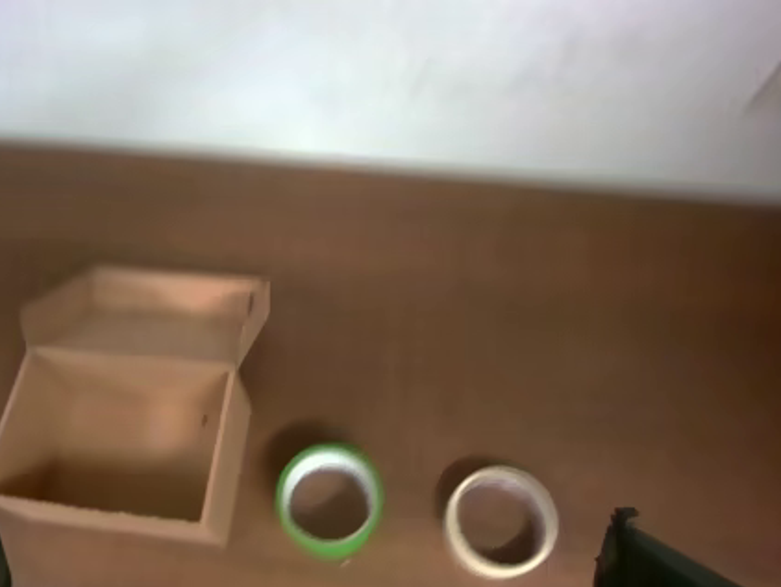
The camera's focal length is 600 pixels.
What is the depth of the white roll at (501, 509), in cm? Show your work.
Actual size ≈ 9.5 cm
Edge pixels: (501, 467), (501, 578)
Size in pixels = 578 - 467 = 111 px
Depth = focal length · actual size / size in pixels = 600 · 9.5 / 111 = 51.4 cm
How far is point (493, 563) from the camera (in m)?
0.507
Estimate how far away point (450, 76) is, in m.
0.612
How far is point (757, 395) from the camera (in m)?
0.584
